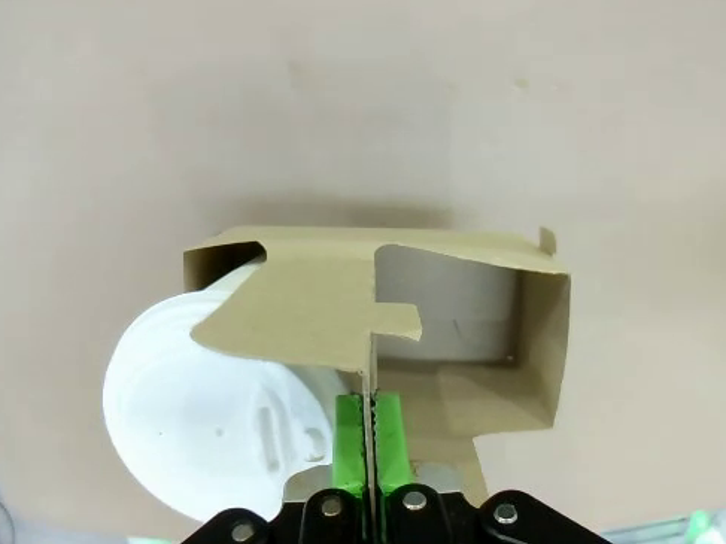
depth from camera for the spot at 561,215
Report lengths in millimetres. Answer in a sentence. The spot at 561,215 has a depth from the camera of 414 mm.
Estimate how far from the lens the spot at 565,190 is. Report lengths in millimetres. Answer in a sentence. The camera's distance to the spot at 565,190 comes out to 410 mm.
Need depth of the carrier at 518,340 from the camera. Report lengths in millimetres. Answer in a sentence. The distance from the camera to the carrier at 518,340 is 409 mm.
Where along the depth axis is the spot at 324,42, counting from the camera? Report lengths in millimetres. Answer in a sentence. From the lens, the spot at 324,42 is about 376 mm away.
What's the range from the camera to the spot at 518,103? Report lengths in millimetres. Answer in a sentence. The spot at 518,103 sits 393 mm from the camera.
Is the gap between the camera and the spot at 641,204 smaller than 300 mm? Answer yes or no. No
